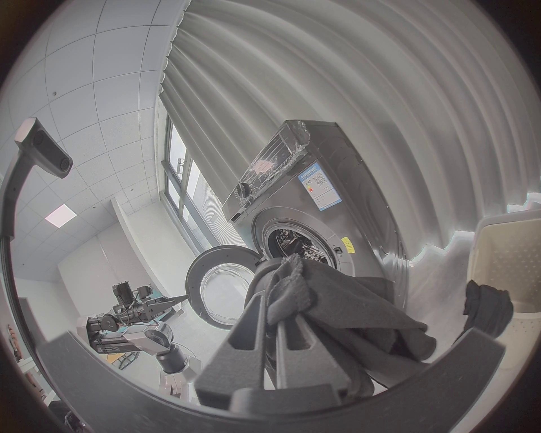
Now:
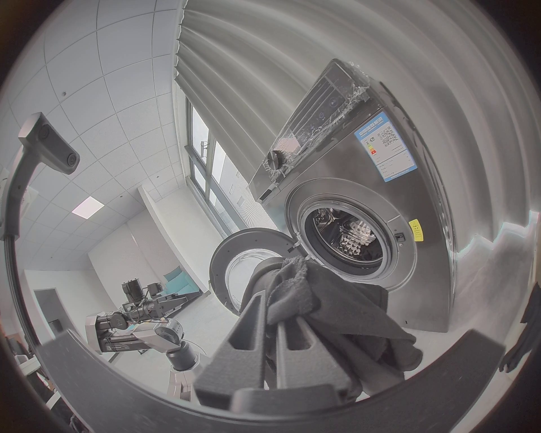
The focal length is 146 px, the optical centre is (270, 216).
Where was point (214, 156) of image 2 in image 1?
[189, 174]
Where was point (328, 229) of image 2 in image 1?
[292, 245]
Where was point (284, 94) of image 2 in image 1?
[256, 126]
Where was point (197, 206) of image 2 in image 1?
[170, 222]
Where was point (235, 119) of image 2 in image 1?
[212, 143]
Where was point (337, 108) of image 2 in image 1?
[285, 159]
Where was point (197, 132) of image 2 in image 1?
[175, 149]
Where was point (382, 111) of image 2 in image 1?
[316, 162]
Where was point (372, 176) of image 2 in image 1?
[311, 206]
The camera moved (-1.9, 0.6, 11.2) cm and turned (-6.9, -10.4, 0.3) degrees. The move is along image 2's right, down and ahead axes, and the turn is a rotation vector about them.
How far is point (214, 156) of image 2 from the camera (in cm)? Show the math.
Match in image 1: (189, 174)
Lens distortion: too large to triangulate
Estimated depth ≈ 226.4 cm
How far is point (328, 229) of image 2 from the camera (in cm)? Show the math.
Match in image 1: (292, 245)
Lens distortion: small
Corrected for the turn = (292, 245) rotated by (6.9, 10.4, -0.3) degrees = (320, 228)
Parallax in x = 320 - 328 = -8 px, too small to triangulate
Estimated depth ≈ 73.4 cm
